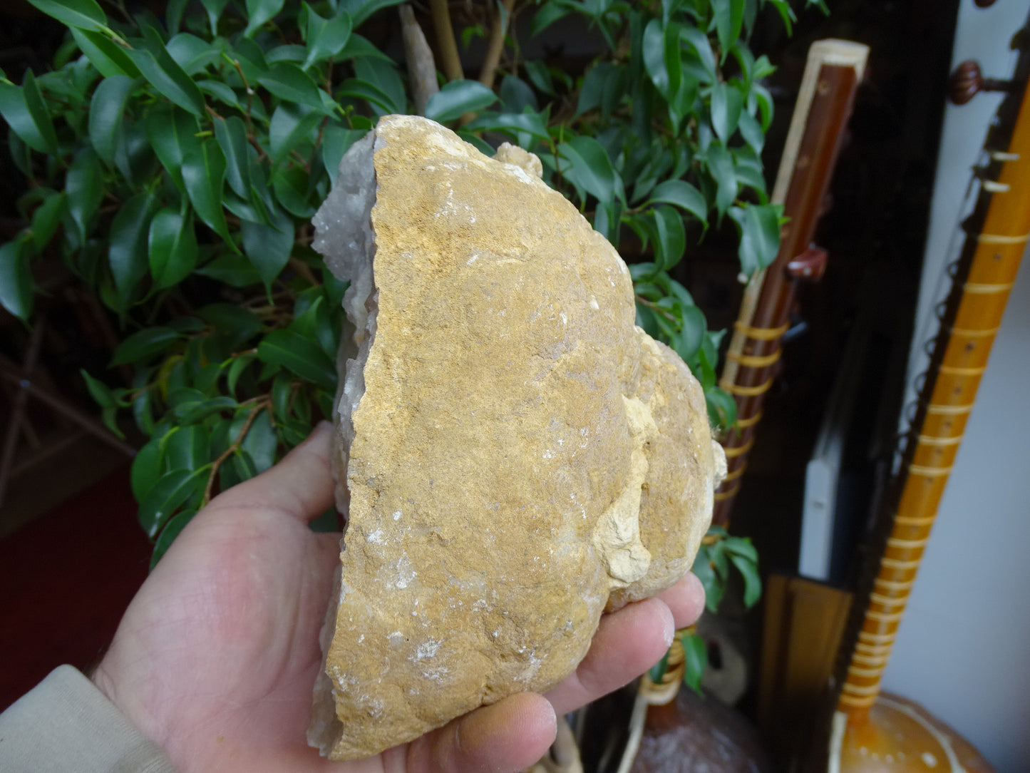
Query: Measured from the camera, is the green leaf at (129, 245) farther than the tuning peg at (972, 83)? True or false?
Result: false
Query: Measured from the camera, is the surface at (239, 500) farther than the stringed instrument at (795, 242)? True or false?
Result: false
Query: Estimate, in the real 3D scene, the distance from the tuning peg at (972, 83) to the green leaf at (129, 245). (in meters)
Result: about 0.584 m
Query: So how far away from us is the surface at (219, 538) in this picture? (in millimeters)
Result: about 518 mm
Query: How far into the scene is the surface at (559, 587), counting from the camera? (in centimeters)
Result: about 43.6 cm
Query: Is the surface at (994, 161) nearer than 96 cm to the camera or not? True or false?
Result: true
